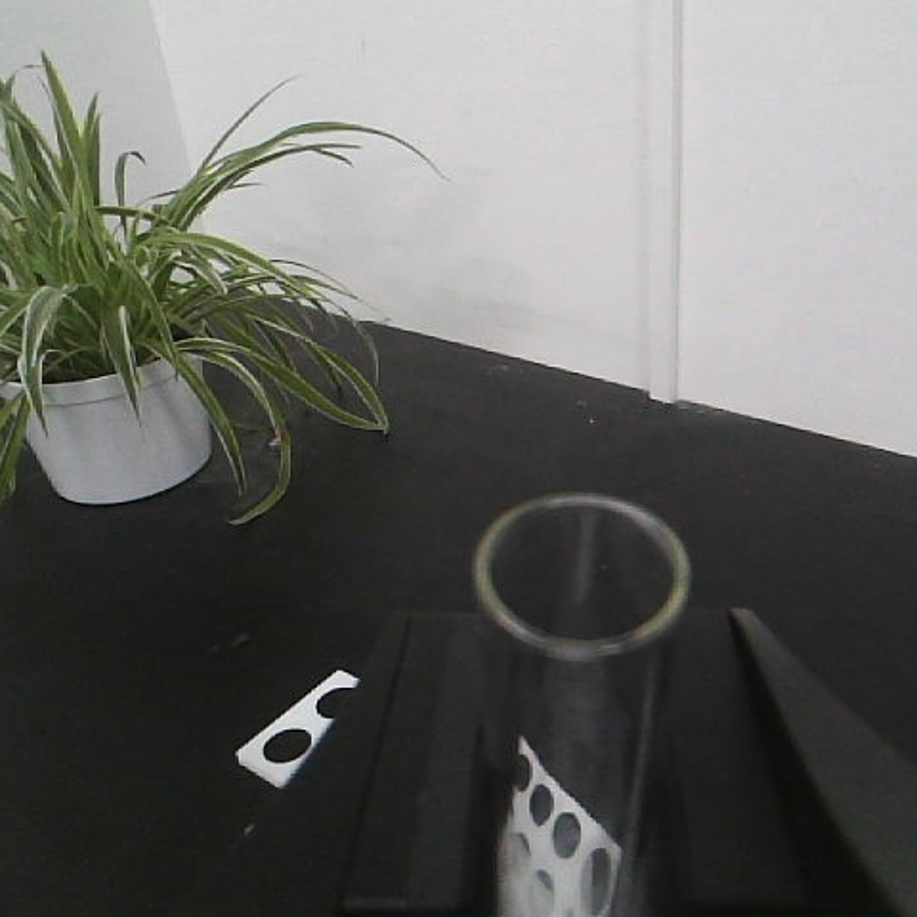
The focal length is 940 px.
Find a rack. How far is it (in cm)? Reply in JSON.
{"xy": [300, 726], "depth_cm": 48.1}
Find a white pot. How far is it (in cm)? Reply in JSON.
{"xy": [106, 430], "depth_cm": 79.6}
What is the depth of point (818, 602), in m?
0.683
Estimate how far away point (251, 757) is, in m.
0.464
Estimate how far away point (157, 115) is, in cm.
121.4
